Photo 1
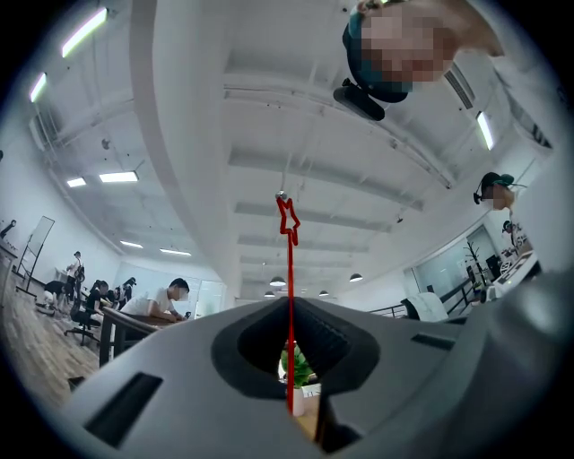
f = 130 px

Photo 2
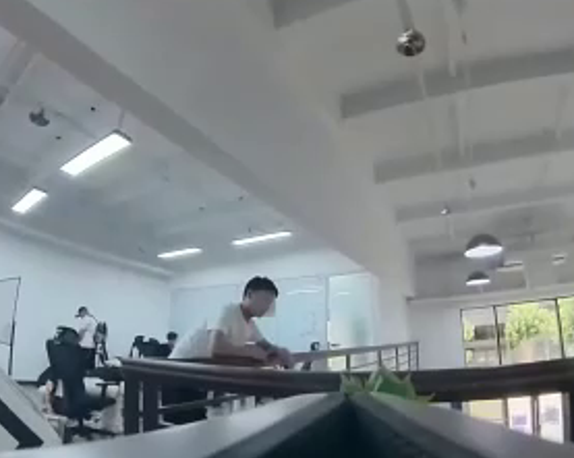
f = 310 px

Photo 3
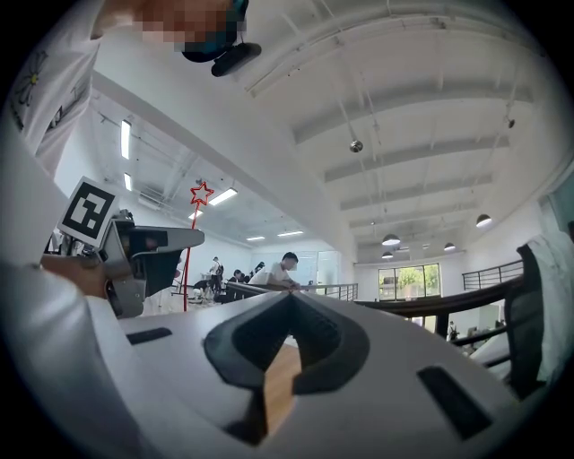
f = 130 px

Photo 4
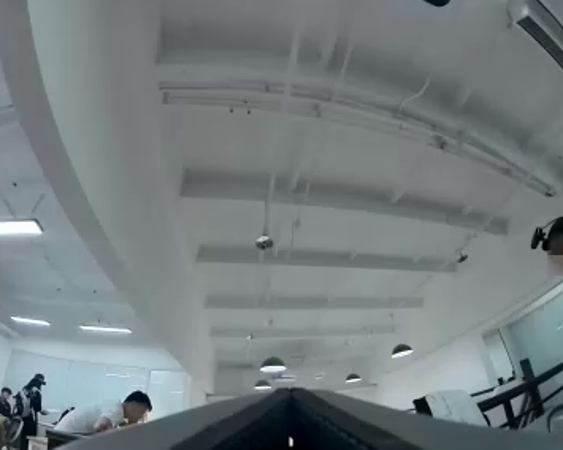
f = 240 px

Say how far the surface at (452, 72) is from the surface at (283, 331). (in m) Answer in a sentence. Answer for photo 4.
My estimate is 5.82 metres.

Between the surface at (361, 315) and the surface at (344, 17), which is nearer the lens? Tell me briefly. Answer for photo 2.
The surface at (344, 17), I think.

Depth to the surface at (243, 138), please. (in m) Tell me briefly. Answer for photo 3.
1.41 metres.

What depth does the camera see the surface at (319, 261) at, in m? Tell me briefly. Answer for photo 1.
Depth: 6.14 metres.

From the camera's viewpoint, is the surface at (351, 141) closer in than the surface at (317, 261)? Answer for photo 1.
yes

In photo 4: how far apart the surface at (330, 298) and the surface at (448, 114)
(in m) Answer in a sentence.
The distance is about 4.27 metres.

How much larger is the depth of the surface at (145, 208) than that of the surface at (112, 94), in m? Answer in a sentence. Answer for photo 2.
Depth difference is 4.85 metres.

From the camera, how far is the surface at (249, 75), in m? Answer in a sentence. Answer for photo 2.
I'd estimate 2.13 metres.

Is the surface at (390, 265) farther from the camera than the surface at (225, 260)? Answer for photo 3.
no

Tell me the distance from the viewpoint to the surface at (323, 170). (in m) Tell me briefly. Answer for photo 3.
Somewhere near 3.28 metres.

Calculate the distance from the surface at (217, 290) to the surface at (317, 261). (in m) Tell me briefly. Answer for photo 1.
Best guess: 4.42 metres.

